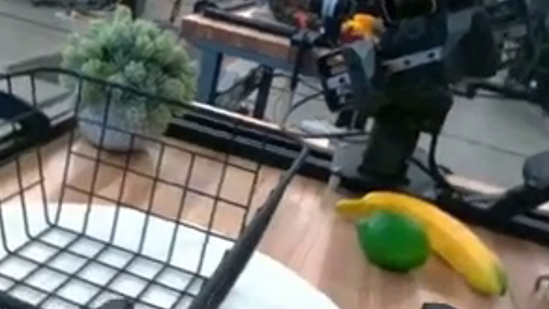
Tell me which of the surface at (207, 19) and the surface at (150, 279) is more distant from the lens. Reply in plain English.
The surface at (207, 19) is further.

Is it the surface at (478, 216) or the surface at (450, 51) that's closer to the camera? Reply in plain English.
The surface at (450, 51), it seems.

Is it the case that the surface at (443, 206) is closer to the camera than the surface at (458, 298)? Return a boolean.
False

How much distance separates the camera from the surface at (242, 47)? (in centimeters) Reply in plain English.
Its depth is about 175.3 cm.

